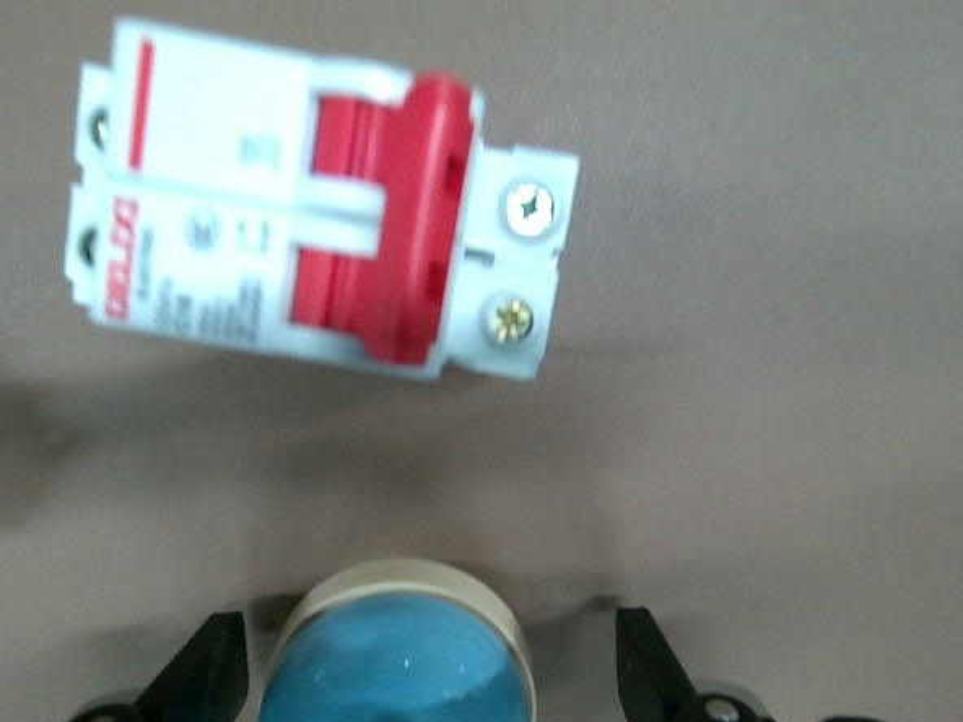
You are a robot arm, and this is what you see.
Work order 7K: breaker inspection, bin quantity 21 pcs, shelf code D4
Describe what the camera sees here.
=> A white circuit breaker with a red switch lies at an angle on a plain brownish-grey surface. Below it, a glossy blue rounded object with a cream rim is partly cut off by the bottom edge. Black gripper fingers show on either side of the blue object.
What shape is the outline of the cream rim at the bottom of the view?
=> Round, like a circle
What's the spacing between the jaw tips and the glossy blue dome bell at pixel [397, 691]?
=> 0.047 m.
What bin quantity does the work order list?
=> 21 pcs
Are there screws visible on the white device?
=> Yes, there are screw heads visible at its ends.
